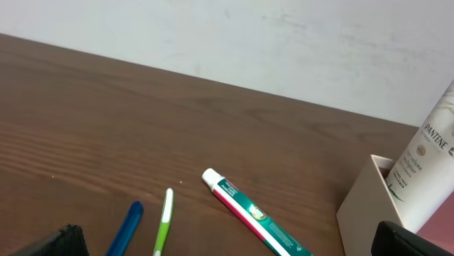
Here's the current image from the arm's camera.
Is the white cap beyond where the jaws end up after a 300 millimetres advance along their pointing direction? Answer yes or no. -> no
In tool terms, how much left/right and up/down until the tool tip points at the toothpaste tube @ (x=293, y=253)? -> 67 millimetres to the right, 157 millimetres down
Please say if the white cap is on the left or right of the tool. -> left
tcp to the toothpaste tube @ (x=293, y=253) along the approach axis, how far -> 136 millimetres
